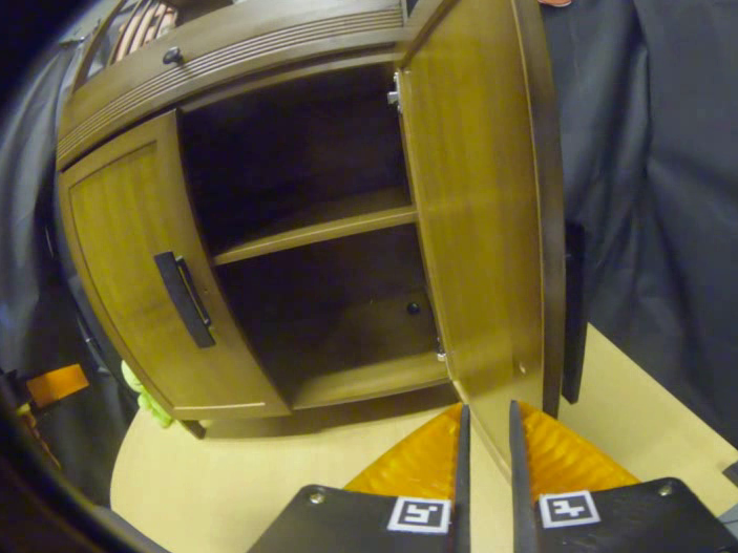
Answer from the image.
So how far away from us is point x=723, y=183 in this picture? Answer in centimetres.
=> About 40.2 centimetres
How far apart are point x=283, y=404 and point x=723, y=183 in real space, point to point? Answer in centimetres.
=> About 101.3 centimetres
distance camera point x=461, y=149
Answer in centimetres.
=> About 17.2 centimetres
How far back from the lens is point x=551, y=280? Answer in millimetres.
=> About 114 millimetres
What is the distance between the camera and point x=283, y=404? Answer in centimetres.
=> About 47.6 centimetres
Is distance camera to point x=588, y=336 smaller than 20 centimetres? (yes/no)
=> No
